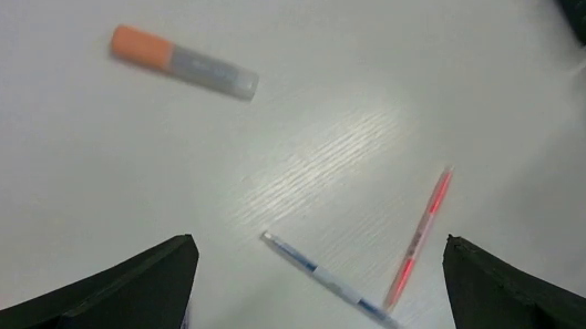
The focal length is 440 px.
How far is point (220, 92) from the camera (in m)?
0.372
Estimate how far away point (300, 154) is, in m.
0.386
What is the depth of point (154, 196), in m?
0.347
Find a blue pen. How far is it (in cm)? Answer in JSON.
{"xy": [285, 249], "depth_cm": 37.0}
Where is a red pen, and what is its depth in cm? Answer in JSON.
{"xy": [440, 191], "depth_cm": 41.9}
